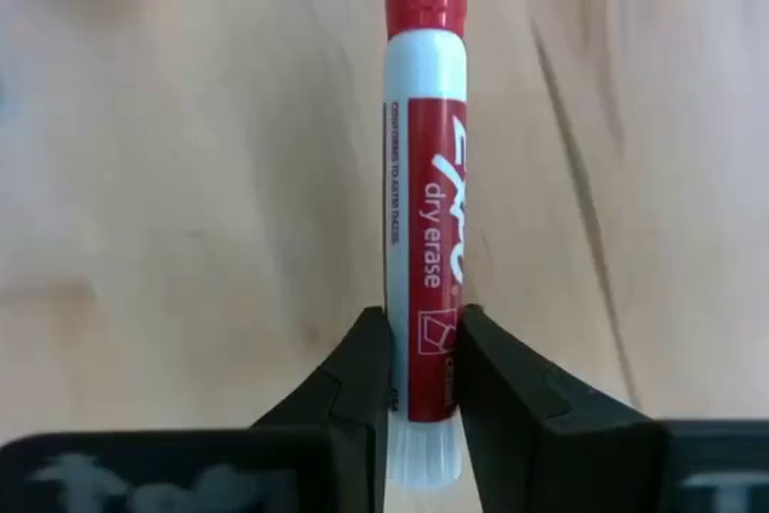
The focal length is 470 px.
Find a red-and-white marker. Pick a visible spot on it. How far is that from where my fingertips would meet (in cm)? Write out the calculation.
Where the fingertips would meet: at (430, 330), depth ≈ 10.9 cm
Red-and-white marker: at (422, 214), depth ≈ 8.7 cm
Ahead = object depth − fingertip depth = 8.7 − 10.9 = -2.2 cm
Right of the fingertips ≈ -0.4 cm
Down from the fingertips ≈ -2.6 cm
Distance = √(ahead² + right² + down²) = √((-2.2)² + (-0.4)² + (-2.6)²) = 3.4 cm
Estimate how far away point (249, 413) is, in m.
0.126
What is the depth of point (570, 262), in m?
0.123
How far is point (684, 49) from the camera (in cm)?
11.8
